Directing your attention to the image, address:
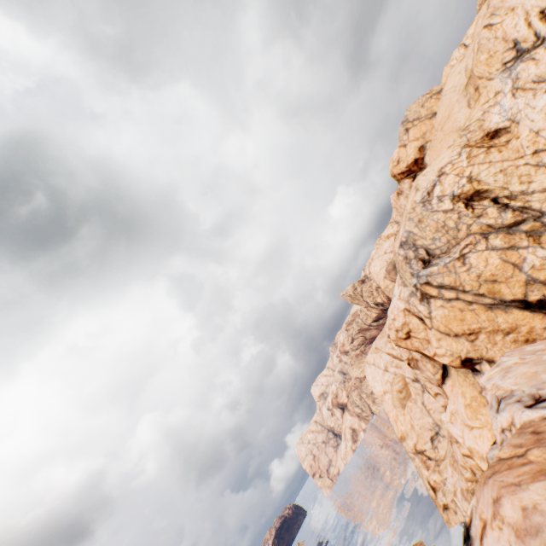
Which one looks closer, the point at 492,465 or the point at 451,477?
the point at 492,465

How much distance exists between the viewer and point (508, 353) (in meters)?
14.0

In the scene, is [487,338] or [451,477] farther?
[451,477]

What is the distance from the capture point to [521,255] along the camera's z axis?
19875mm

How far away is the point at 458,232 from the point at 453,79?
21291mm

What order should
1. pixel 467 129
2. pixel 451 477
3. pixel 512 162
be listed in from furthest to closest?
pixel 451 477
pixel 467 129
pixel 512 162

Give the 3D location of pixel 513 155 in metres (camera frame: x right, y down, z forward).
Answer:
(19.11, -9.33, 21.72)

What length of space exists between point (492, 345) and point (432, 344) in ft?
17.2

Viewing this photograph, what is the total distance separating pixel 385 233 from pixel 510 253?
35.9 metres

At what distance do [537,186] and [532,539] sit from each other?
2342cm

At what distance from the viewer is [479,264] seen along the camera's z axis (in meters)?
21.8

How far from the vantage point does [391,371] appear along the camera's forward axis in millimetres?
48969

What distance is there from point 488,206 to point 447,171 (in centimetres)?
496

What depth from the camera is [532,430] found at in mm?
8500

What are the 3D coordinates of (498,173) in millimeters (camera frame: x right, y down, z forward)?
(18004, -7930, 21781)

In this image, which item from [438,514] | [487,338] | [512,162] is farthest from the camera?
[438,514]

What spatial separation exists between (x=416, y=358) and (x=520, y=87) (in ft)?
93.2

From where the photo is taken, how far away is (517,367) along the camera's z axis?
1205cm

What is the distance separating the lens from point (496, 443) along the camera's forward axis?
35.2 feet

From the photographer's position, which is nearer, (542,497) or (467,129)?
(542,497)

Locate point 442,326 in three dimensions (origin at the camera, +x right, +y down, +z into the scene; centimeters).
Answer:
(1595, 502, 2572)

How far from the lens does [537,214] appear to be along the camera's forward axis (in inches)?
782

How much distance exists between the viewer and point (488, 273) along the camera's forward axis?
21547 mm
